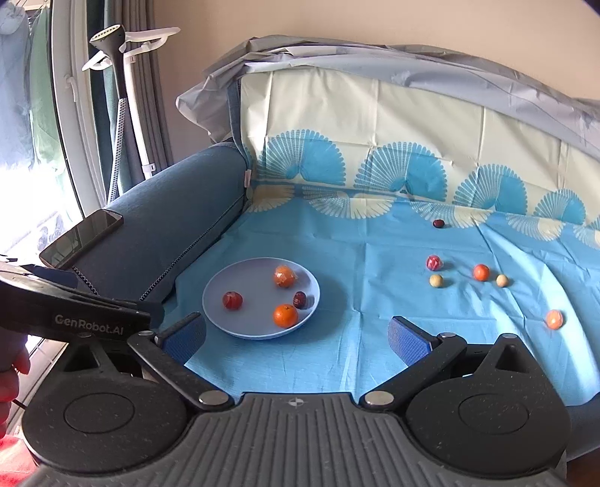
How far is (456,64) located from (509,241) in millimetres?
507

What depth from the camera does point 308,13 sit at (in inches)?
26.61

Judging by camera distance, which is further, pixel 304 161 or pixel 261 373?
pixel 304 161

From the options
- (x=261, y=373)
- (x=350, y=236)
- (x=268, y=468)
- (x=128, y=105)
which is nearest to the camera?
(x=268, y=468)

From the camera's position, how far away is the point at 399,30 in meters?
0.638

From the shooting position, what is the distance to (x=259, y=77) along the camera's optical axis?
0.709 m

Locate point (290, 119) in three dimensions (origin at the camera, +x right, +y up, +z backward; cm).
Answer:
(-2.2, 37.5, -73.7)

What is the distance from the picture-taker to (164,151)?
41.49 inches

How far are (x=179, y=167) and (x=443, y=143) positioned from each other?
70.5 centimetres

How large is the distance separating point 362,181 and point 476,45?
2.084ft

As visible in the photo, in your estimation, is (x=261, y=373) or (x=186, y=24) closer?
(x=261, y=373)

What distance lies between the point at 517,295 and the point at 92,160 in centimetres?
146.0

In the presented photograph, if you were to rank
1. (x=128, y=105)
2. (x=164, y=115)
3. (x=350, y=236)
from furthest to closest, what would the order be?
(x=164, y=115) → (x=128, y=105) → (x=350, y=236)

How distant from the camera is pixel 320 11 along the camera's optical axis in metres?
0.663

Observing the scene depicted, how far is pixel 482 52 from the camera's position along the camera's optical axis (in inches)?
22.84

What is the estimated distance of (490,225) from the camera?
638 millimetres

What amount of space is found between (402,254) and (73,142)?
1.257m

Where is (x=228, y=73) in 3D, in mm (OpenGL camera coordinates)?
(-207, 533, -705)

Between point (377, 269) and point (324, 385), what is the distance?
27.0cm

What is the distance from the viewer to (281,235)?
0.652m

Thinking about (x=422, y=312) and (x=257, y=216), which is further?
(x=257, y=216)

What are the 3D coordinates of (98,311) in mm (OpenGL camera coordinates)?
(-107, -32, -120)

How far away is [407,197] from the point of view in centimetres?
74.0
